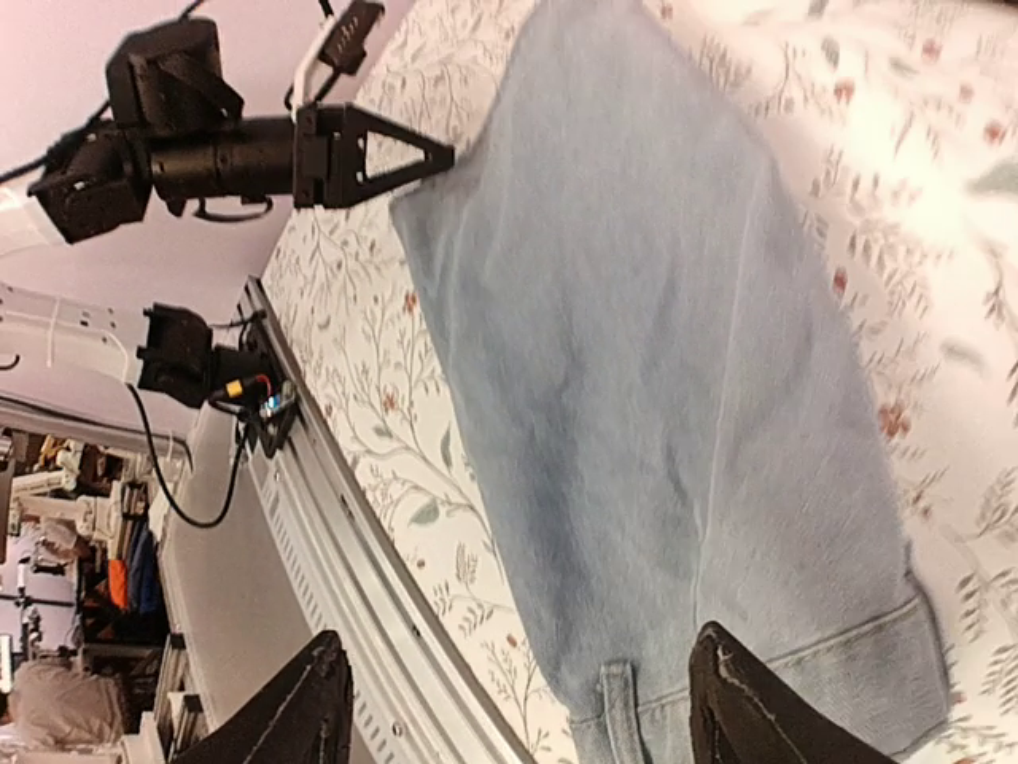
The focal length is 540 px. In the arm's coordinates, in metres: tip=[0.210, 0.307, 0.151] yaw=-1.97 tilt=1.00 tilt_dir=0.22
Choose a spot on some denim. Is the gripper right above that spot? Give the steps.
Denim: at (662, 405)
Spot straight below the gripper: (749, 586)
Error right in the picture ≈ -0.031 m
Error up in the picture ≈ 0.080 m
Picture right, in the arm's axes = (cos(yaw), sin(yaw)) = (cos(-1.97), sin(-1.97)) = (-0.389, -0.921)
Picture up, in the arm's axes = (-sin(yaw), cos(yaw)) = (0.921, -0.389)
Move = error right * picture right + error up * picture up = -0.031 * (-0.389, -0.921) + 0.080 * (0.921, -0.389) = (0.086, -0.003) m
Target = tip + move = (0.210, 0.307) + (0.086, -0.003) = (0.296, 0.304) m
Length of the move = sqrt(0.086^2 + (-0.003)^2) = 0.086 m
Lined up (within 0.02 m)? 0.086 >= 0.02, so no
